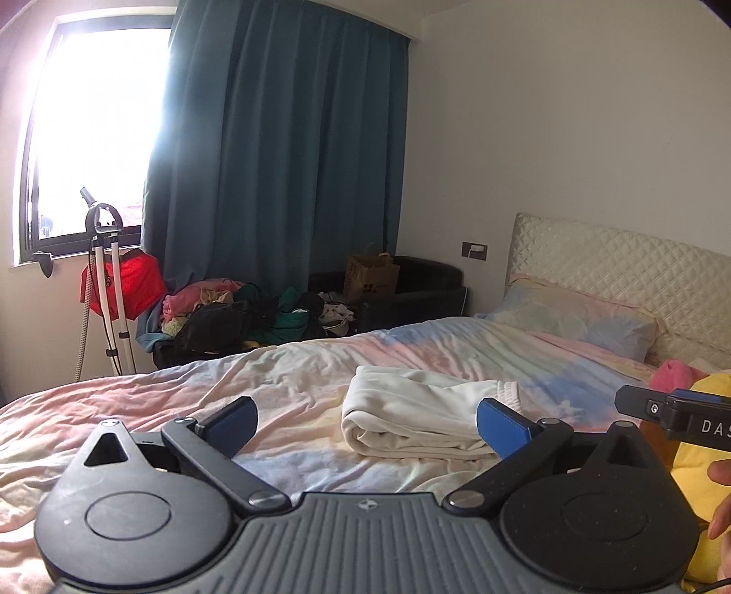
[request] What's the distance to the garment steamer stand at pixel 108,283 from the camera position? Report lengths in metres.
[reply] about 1.10 metres
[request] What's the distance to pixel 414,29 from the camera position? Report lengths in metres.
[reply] about 1.72 metres
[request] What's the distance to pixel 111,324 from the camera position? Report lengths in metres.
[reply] about 1.11 metres
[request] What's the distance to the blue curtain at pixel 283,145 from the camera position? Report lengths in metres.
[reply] about 1.71 metres
